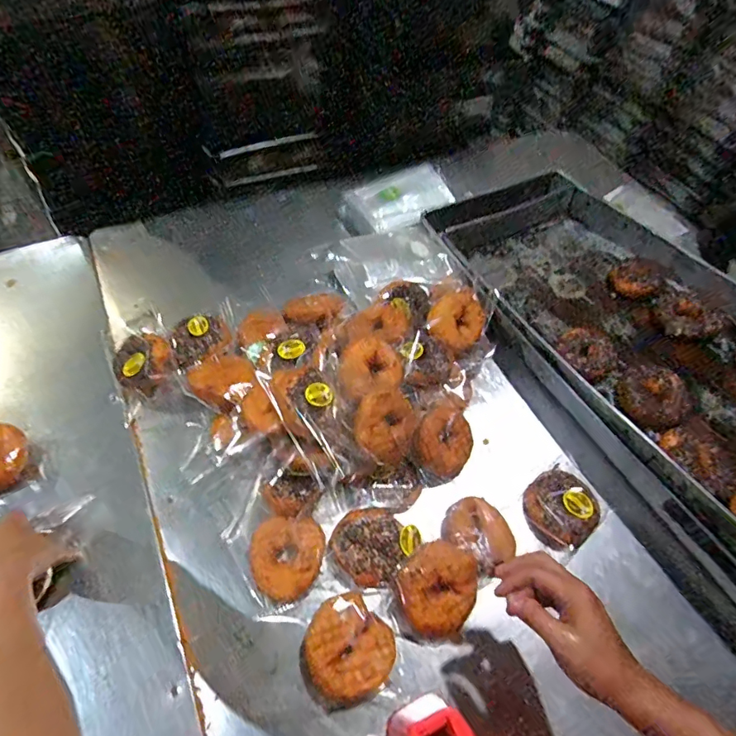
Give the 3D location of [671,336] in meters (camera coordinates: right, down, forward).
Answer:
(0.527, -0.055, 0.802)

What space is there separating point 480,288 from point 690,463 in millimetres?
404

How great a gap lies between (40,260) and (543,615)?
1.106 meters

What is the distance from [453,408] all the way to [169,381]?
0.416m

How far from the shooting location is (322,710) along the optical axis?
0.529 metres

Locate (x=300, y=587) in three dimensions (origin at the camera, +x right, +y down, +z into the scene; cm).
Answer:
(-8.3, 26.9, 56.6)

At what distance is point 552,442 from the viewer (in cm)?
72.3

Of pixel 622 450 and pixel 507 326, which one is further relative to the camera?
pixel 507 326

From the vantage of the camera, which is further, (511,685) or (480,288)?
(480,288)

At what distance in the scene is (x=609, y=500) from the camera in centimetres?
69.7

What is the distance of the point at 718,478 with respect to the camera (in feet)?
2.021

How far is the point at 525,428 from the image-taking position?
73.5cm

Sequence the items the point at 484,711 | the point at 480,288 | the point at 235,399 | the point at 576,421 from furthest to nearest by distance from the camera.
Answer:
the point at 480,288 → the point at 576,421 → the point at 235,399 → the point at 484,711

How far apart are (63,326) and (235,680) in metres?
0.854

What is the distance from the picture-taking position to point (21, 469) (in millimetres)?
645

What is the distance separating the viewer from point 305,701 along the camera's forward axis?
0.534 metres

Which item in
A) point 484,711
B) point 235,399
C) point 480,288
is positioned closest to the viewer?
point 484,711

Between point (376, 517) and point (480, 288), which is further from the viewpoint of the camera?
point (480, 288)

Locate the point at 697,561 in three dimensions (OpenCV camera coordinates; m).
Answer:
(0.440, 0.259, 0.617)

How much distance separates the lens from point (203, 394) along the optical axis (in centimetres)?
67.4

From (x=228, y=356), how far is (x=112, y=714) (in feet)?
1.563

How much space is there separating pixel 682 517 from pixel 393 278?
0.545 m

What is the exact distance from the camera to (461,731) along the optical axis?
443 mm
